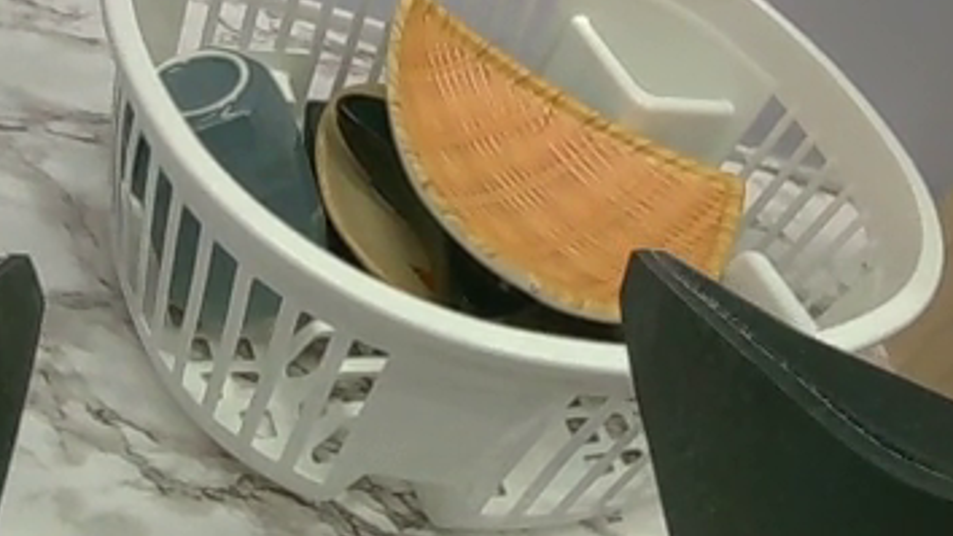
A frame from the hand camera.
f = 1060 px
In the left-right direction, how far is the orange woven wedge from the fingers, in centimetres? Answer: 10.3 cm right
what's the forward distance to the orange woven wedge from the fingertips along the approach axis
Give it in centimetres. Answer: 27.2 cm
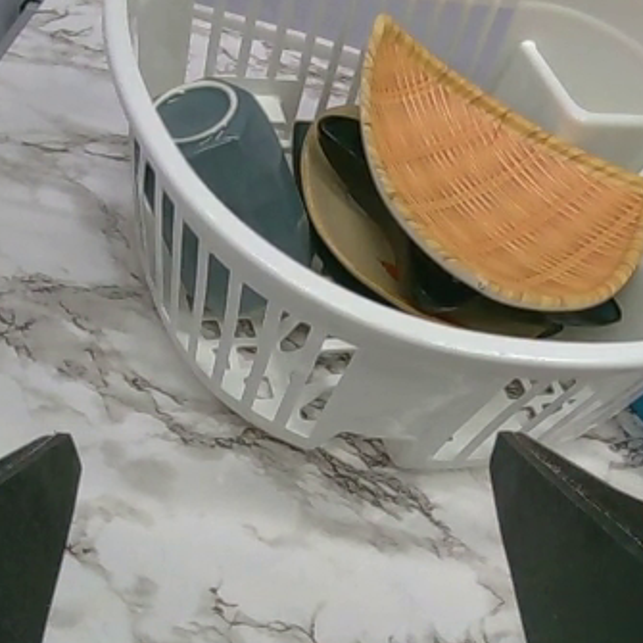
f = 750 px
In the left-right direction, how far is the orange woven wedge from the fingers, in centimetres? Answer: 14.9 cm right
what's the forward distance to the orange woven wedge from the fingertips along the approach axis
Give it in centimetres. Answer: 31.0 cm
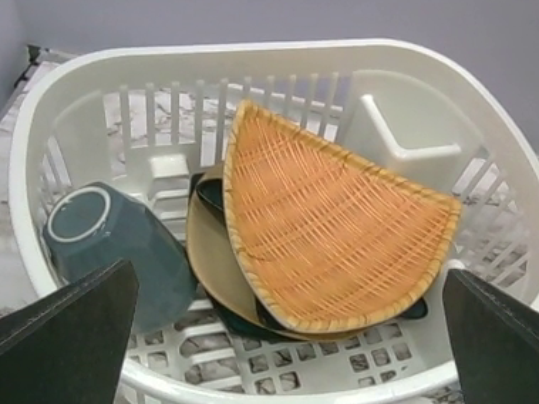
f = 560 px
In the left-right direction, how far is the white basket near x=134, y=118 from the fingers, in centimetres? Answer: 15.7 cm left
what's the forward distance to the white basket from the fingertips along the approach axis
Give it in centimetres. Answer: 31.8 cm
